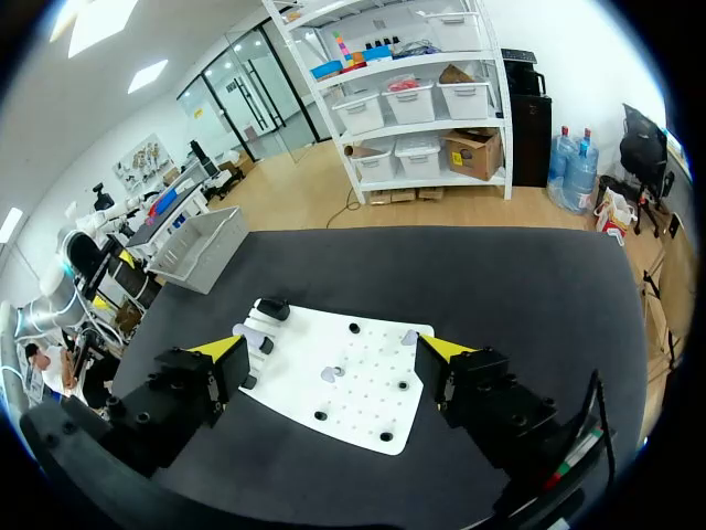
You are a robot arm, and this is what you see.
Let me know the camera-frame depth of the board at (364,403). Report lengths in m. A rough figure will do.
0.2m

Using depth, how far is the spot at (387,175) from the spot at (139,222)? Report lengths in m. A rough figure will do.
2.9m

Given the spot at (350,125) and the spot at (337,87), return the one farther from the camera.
the spot at (337,87)

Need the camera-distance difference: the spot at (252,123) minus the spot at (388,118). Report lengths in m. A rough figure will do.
2.2m

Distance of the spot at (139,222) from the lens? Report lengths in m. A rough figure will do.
2.1m

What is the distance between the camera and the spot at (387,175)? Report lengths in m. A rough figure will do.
1.6m

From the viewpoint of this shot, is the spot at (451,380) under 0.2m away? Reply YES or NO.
YES

